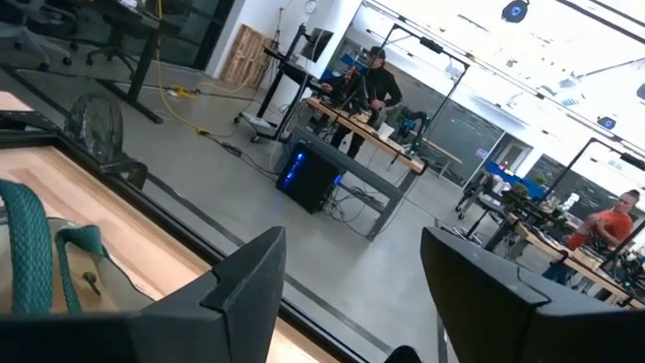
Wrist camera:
Report the depth value at the spot at column 471, row 50.
a) 15.7 ft
b) 8.4 ft
-> a
Please determine how far apart the spot at column 342, row 312 and the spot at column 471, row 50 are.
a) 31.2 ft
b) 14.4 ft
-> b
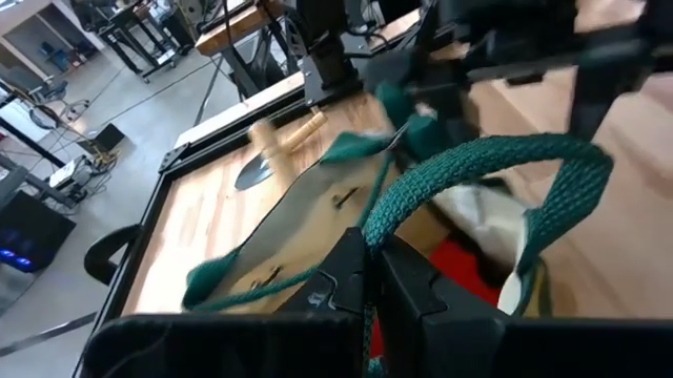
Report the depth value at the spot at column 624, row 227.
a) 0.4 ft
b) 1.7 ft
c) 0.8 ft
-> c
Please determine how far apart the spot at column 167, row 160 and the spot at column 624, row 227 are.
a) 3.8 ft
b) 2.3 ft
c) 1.4 ft
-> b
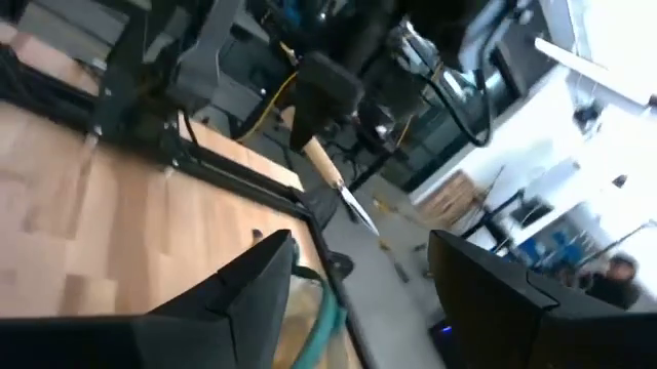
Report the depth value at the spot at column 243, row 341.
a) 0.3 ft
b) 0.6 ft
c) 0.9 ft
d) 0.2 ft
-> d
Please determine how far apart the spot at column 442, row 280 and the spot at column 11, row 148 are.
a) 0.4 ft
b) 0.8 ft
c) 1.5 ft
-> c
